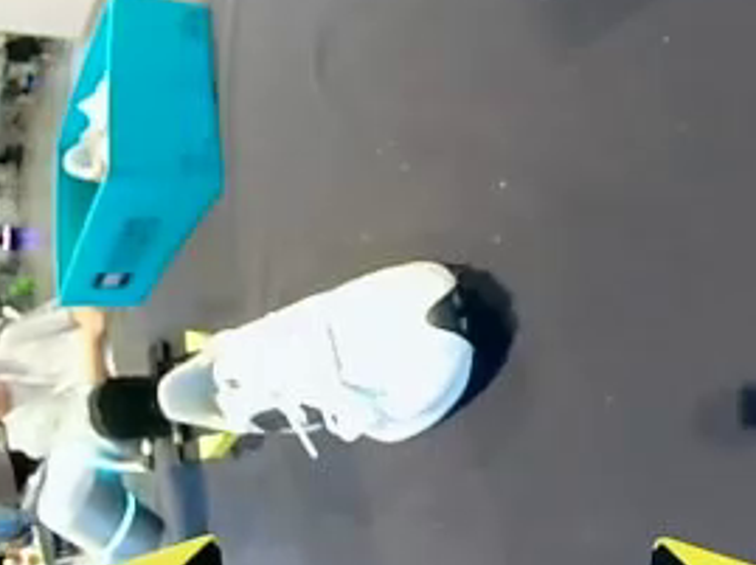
- Which is the more distant of the shoe @ (372, 358) and the teal box @ (122, 231)?
- the teal box
- Please check if the shoe @ (372, 358)'s width goes beyond 20 centimetres.
- no
